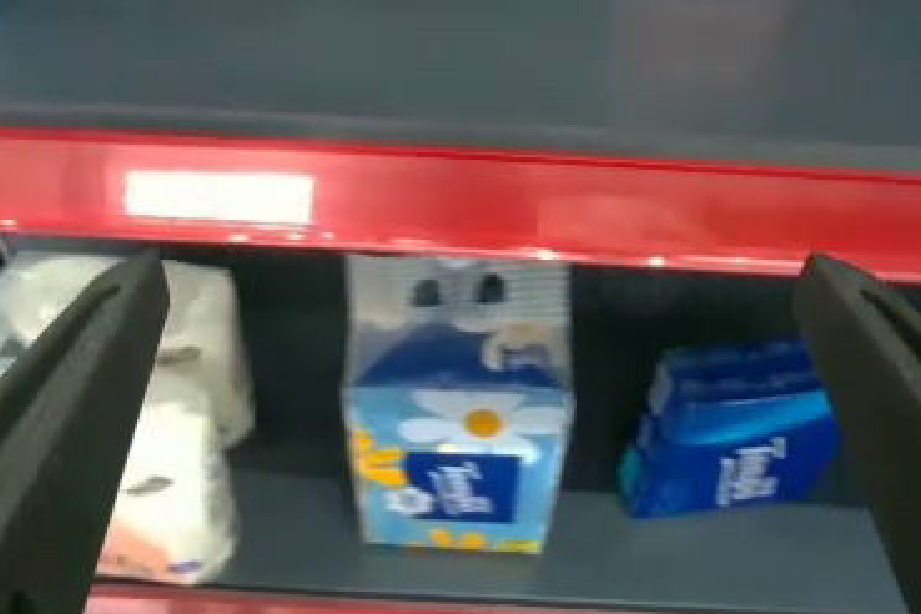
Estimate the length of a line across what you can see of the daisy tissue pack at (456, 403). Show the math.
Actual span ≈ 13.4 cm
Opposite edges: (345, 402), (570, 406)
Span in pixels = sqrt((570 - 345)^2 + (406 - 402)^2) = 225 px
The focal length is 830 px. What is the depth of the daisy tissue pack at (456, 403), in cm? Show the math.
Depth = focal length * actual span / span in pixels = 830 * 13.4 / 225 = 49.4 cm
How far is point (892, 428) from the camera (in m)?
0.103
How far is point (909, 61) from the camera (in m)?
0.331
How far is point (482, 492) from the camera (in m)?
0.563
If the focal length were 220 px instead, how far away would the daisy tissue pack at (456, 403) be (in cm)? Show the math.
Depth = focal length * actual span / span in pixels = 220 * 13.4 / 225 = 13.1 cm
